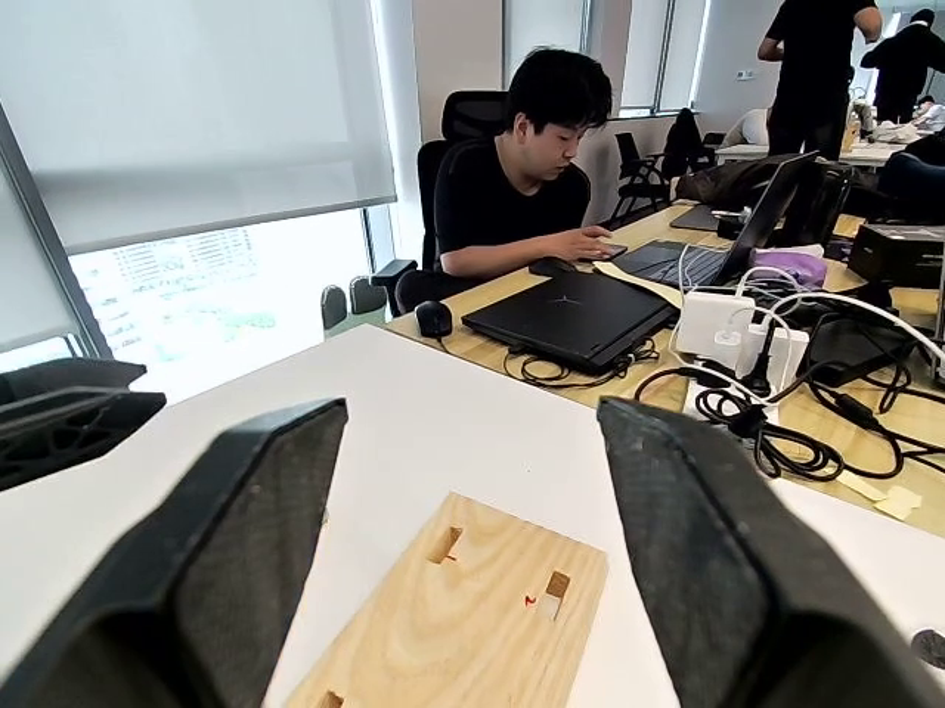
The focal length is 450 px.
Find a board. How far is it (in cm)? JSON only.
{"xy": [459, 636], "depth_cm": 26.1}
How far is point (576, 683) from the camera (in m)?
0.258
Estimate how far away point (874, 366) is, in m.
0.499
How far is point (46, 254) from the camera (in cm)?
110.4
